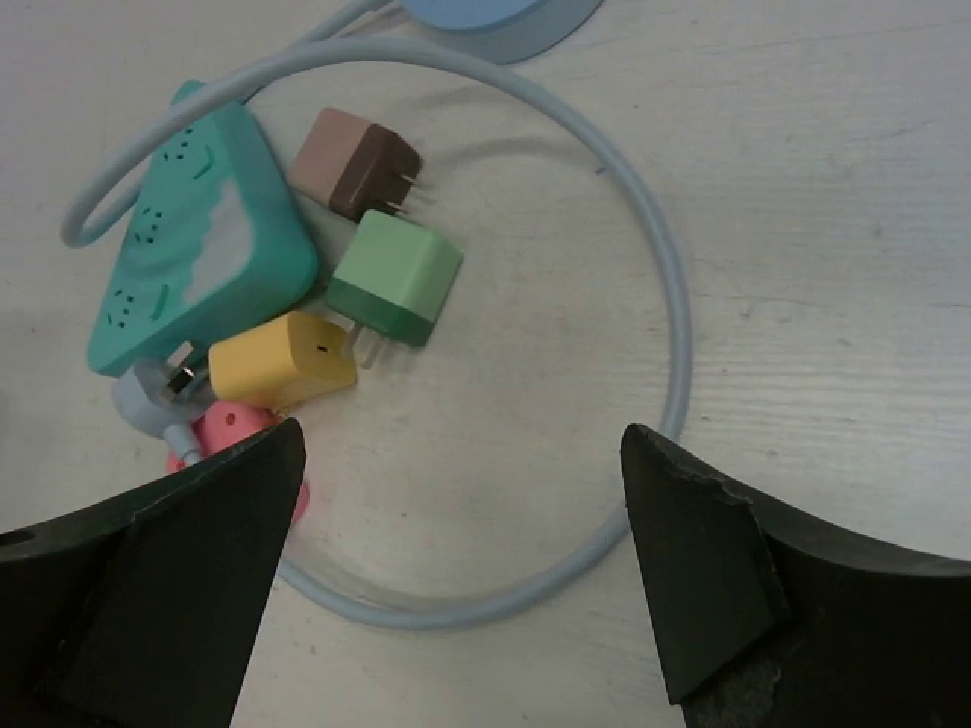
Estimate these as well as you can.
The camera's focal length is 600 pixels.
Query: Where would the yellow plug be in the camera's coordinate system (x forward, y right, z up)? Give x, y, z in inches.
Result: (8.9, -3.0, 0.1)
